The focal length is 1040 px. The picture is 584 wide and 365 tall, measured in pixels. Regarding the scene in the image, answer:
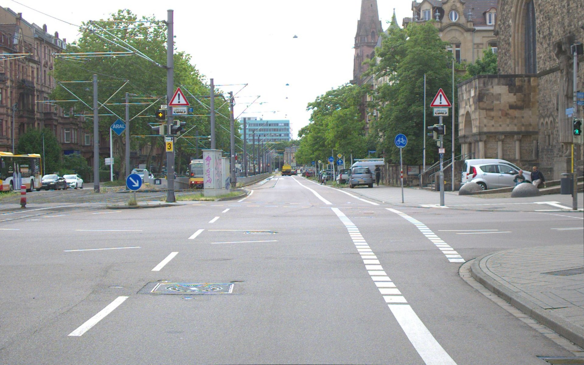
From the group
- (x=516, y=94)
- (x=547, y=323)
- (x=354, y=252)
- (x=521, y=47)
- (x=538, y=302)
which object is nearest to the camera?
(x=547, y=323)

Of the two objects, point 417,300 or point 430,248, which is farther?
point 430,248

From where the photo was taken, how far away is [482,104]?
210 feet

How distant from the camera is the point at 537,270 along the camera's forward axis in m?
14.6

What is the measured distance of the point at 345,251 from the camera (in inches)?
743

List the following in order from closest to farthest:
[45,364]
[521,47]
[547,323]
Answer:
1. [45,364]
2. [547,323]
3. [521,47]

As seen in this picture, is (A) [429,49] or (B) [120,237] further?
(A) [429,49]

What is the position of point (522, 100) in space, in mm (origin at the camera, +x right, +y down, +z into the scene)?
(13884, -4656, 62361)

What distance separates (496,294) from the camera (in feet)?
43.7

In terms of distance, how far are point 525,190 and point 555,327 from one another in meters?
36.0

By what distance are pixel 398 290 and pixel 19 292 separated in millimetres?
4807

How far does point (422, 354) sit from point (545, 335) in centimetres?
176

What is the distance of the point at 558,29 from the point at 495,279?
4831 centimetres

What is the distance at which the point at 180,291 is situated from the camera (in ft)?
43.8

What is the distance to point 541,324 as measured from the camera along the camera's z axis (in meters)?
10.9

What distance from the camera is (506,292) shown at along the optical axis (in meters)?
12.9

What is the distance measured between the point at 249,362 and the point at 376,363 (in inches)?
41.3

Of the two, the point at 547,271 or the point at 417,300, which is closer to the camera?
the point at 417,300

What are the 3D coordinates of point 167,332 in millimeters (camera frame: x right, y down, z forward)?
(-1175, 1462, 9975)

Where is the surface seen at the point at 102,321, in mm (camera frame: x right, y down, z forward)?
(-1906, 1437, 10574)

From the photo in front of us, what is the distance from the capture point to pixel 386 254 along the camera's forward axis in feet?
59.0

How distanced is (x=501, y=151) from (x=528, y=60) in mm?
9079

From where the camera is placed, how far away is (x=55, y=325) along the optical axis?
33.9ft
